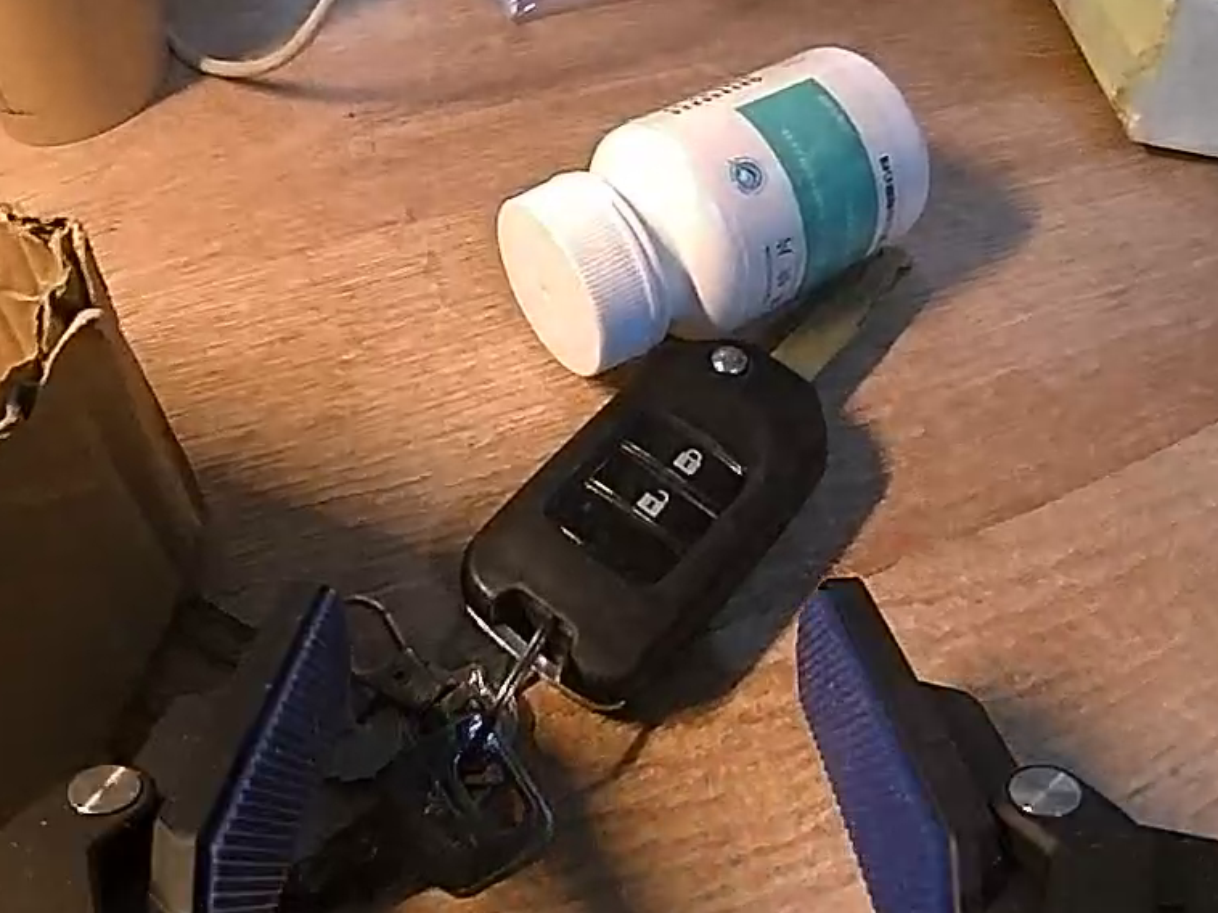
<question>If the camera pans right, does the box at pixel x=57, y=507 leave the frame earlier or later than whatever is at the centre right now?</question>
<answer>earlier</answer>
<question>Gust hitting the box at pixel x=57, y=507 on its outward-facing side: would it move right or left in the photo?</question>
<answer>right</answer>
